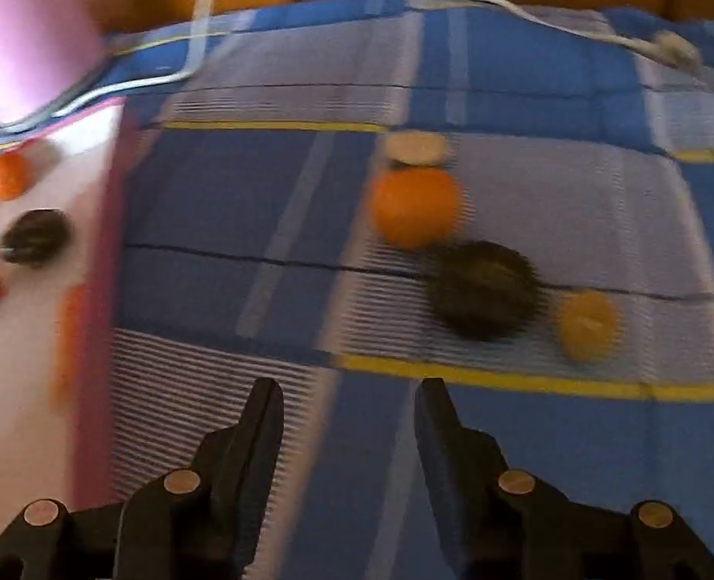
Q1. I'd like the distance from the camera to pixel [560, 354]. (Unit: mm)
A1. Somewhere near 179 mm.

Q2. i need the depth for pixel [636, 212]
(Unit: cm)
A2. It's 21.5 cm away.

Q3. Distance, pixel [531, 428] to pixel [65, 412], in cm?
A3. Around 19.6 cm, point to point.

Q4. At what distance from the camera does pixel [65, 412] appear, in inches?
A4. That's 7.2 in.

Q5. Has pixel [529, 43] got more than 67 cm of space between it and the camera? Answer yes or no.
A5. No.

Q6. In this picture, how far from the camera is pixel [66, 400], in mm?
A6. Close to 183 mm.

